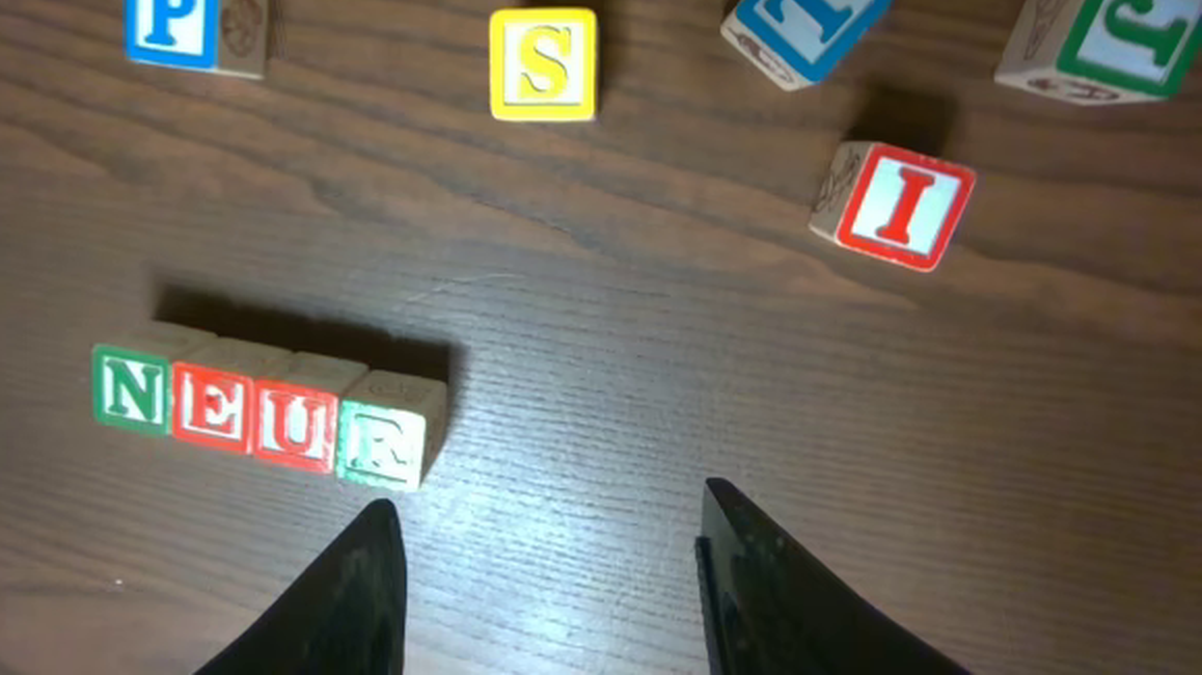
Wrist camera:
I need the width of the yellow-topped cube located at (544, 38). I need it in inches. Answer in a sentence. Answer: The width of the yellow-topped cube located at (544, 38) is 1.2 inches.
